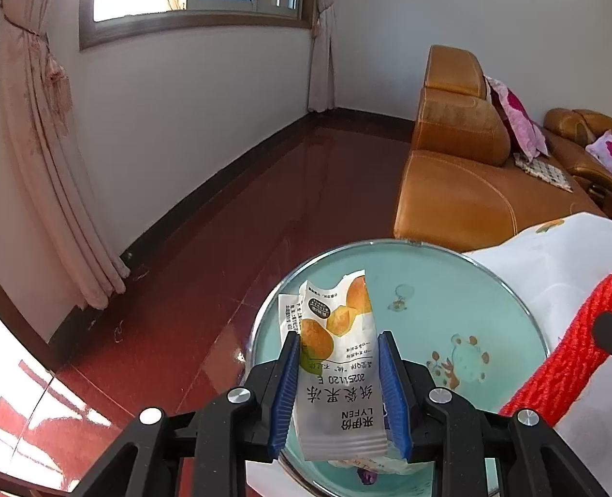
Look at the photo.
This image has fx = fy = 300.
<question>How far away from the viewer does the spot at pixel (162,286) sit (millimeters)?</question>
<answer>approximately 1012 mm</answer>
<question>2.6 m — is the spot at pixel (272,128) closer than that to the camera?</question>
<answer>yes</answer>
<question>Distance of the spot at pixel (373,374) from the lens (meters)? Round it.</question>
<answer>approximately 0.11 m</answer>
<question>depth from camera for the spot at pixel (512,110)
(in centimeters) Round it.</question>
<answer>approximately 107 cm</answer>
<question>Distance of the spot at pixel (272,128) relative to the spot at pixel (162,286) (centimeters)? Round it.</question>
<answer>approximately 132 cm</answer>
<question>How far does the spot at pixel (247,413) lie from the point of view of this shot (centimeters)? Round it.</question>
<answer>approximately 7 cm</answer>
